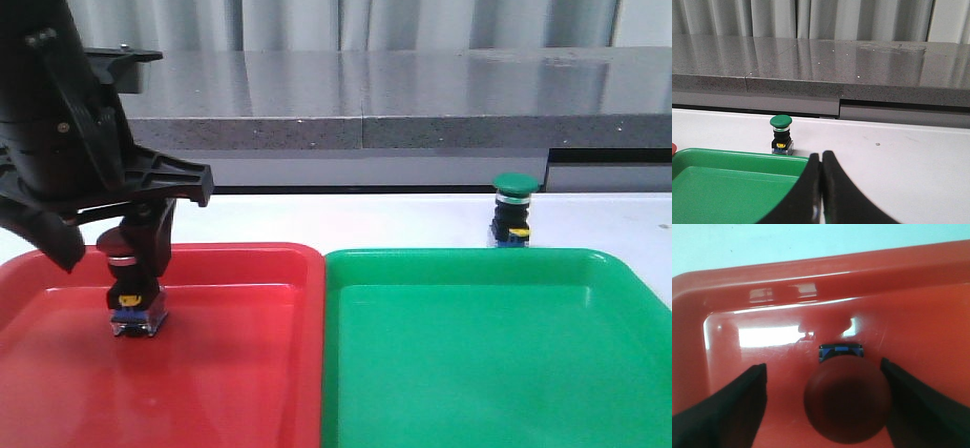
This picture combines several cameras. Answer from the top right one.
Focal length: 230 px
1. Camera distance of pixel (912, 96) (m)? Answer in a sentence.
Pixel (912, 96) sits 0.501 meters from the camera.
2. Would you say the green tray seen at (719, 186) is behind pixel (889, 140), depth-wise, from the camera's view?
no
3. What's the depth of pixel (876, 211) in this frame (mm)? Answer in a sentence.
The z-distance from the camera to pixel (876, 211) is 65 millimeters.
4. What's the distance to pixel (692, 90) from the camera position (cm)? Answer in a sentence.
Seen from the camera, pixel (692, 90) lies at a depth of 58.1 centimeters.
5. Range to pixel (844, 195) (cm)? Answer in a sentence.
Pixel (844, 195) sits 7.4 centimeters from the camera.
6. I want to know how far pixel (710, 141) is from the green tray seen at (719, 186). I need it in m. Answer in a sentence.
Taking depth into account, pixel (710, 141) and the green tray seen at (719, 186) are 0.146 meters apart.
